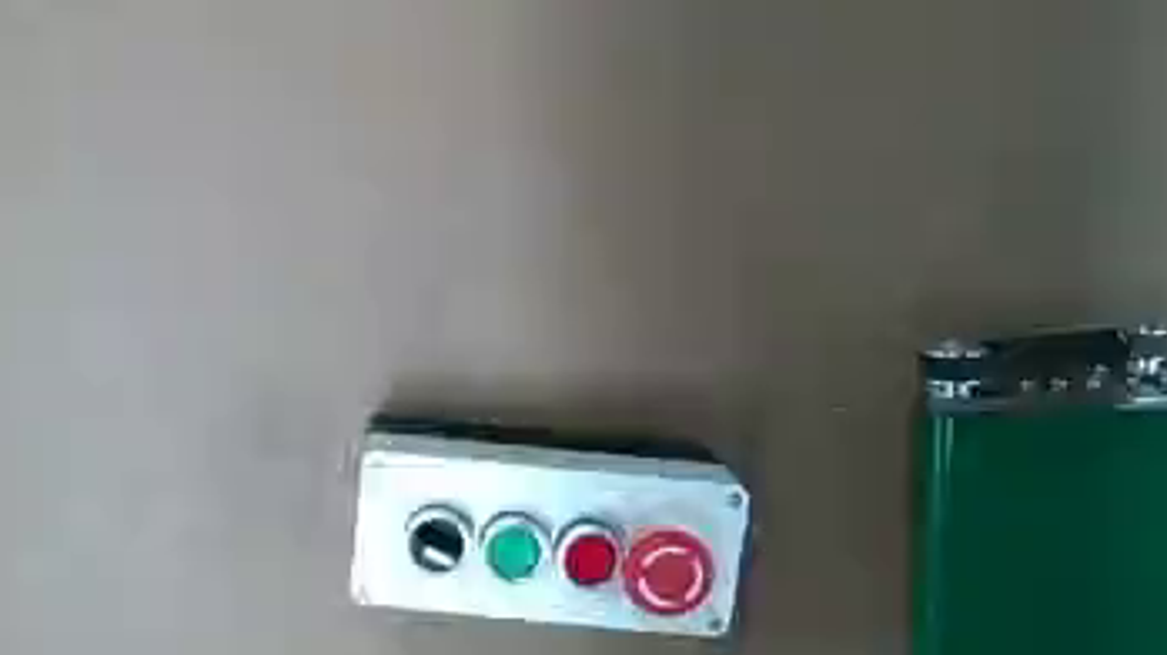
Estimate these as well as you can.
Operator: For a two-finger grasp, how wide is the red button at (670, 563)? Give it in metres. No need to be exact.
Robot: Approx. 0.04 m
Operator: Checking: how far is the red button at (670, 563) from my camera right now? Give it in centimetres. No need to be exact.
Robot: Approx. 55 cm
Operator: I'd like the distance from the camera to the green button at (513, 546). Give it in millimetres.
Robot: Approx. 560 mm
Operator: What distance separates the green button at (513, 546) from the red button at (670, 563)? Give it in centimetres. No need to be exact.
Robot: Approx. 7 cm
